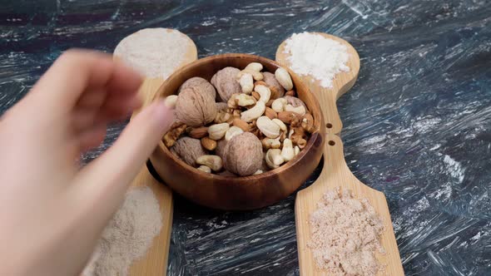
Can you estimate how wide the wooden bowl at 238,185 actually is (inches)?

5.9

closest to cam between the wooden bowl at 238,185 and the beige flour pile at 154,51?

wooden bowl

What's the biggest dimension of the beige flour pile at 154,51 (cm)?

8.5

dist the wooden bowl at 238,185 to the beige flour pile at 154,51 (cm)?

24.8

